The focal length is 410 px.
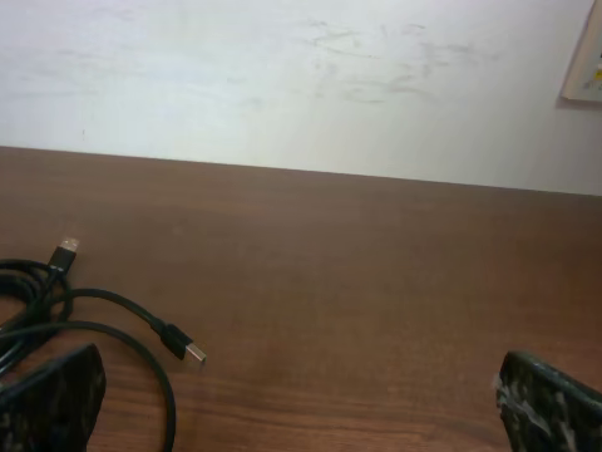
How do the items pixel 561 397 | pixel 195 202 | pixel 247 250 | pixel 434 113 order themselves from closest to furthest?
pixel 561 397, pixel 247 250, pixel 195 202, pixel 434 113

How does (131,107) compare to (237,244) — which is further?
(131,107)

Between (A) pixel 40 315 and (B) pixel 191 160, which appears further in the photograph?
(B) pixel 191 160

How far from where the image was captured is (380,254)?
1.459 feet

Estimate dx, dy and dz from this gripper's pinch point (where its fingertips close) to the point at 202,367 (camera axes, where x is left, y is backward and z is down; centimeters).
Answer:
(7.3, -20.5, 6.9)

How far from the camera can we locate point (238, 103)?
0.582 m

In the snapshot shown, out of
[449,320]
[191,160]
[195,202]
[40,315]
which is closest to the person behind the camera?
[40,315]

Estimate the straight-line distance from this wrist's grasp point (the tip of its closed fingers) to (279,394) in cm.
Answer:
20.7

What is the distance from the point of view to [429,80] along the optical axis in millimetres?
550

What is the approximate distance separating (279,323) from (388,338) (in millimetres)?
92

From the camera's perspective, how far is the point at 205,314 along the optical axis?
1.142ft

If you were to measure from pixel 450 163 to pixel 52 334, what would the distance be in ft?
1.769

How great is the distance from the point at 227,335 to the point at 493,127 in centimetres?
47.4

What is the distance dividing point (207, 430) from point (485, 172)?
53.2 cm

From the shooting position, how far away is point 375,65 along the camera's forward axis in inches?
21.45

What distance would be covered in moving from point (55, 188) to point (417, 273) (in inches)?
18.18

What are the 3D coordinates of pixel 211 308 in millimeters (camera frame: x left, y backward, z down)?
(78, -355, 71)

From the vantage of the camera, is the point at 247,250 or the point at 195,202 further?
the point at 195,202

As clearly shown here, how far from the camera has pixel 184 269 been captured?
400 mm

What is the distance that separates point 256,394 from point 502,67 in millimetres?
510

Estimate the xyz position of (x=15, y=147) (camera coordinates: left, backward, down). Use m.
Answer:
(0.448, -0.636, -0.123)

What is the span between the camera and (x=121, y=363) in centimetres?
29.7

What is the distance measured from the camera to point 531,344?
34.0cm

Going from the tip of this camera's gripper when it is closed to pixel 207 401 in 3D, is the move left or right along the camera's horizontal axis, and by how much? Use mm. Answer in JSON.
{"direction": "left", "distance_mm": 64}

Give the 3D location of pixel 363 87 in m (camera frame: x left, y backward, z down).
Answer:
(-0.086, -0.559, -0.191)

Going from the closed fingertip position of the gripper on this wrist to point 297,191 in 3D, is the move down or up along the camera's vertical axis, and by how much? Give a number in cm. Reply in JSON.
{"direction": "up", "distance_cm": 8.2}

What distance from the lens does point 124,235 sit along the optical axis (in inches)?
17.50
